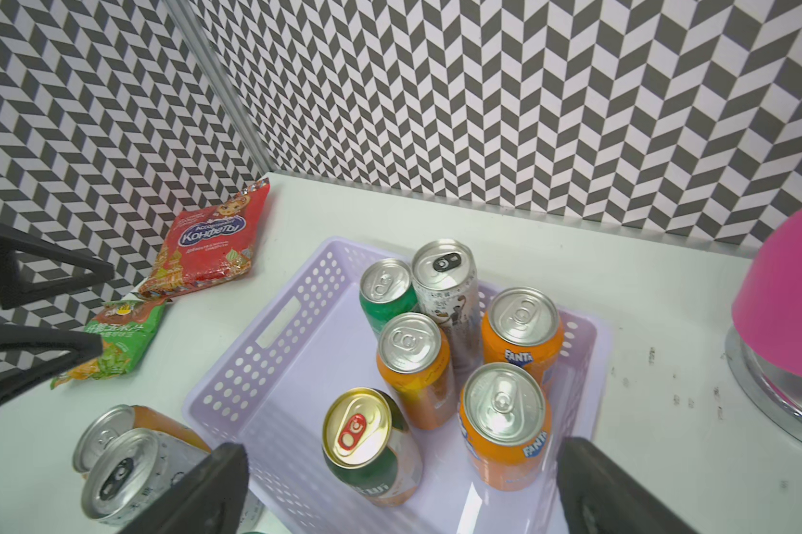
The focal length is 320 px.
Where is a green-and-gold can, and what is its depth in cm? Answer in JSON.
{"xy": [372, 453], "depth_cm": 22.8}
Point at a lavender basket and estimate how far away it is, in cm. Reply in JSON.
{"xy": [301, 354], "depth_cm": 42.5}
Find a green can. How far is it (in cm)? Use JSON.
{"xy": [388, 292], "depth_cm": 31.1}
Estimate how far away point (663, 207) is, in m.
0.406
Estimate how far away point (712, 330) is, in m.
0.334
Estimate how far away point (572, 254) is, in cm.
42.7
